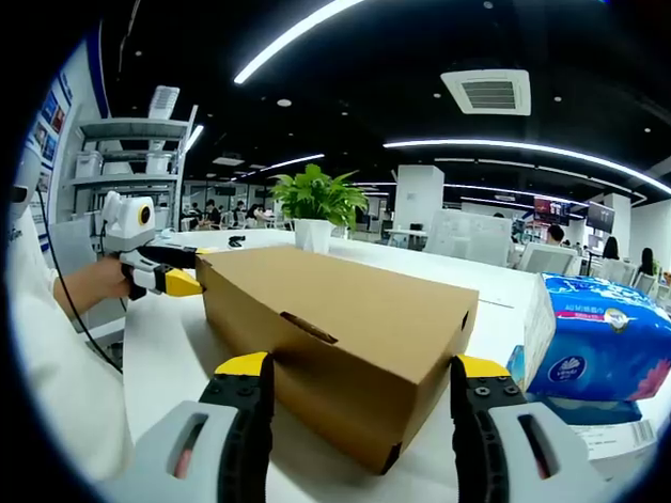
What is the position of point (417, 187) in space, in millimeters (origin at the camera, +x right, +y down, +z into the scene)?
(1809, -1450, 4659)

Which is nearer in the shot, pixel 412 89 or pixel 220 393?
pixel 220 393

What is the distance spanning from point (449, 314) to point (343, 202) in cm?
73.2

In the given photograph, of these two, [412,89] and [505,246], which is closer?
[505,246]

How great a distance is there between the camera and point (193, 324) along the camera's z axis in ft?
0.83

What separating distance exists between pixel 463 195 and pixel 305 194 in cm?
550.3

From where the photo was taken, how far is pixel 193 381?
0.496 feet

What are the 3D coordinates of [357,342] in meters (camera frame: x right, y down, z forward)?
(0.009, 0.040, 0.093)

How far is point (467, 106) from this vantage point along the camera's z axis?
1.99 meters

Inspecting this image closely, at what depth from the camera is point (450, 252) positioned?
41.85 inches

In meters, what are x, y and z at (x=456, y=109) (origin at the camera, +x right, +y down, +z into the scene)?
(1.621, -1.995, 2.314)

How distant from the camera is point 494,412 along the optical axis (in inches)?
1.77

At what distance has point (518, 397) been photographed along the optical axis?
0.161 feet

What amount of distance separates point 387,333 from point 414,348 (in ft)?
0.05

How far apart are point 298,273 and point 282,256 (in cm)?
6.9

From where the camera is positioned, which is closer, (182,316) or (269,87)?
(182,316)

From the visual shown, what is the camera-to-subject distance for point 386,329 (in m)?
0.10

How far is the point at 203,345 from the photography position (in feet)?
0.69

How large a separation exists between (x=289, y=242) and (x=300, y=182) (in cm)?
38.6

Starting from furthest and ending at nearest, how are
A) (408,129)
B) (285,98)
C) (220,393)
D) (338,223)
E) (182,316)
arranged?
1. (408,129)
2. (285,98)
3. (338,223)
4. (182,316)
5. (220,393)

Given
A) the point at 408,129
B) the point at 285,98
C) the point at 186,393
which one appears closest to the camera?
the point at 186,393

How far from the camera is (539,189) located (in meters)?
3.76

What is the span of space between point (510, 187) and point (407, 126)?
3305mm
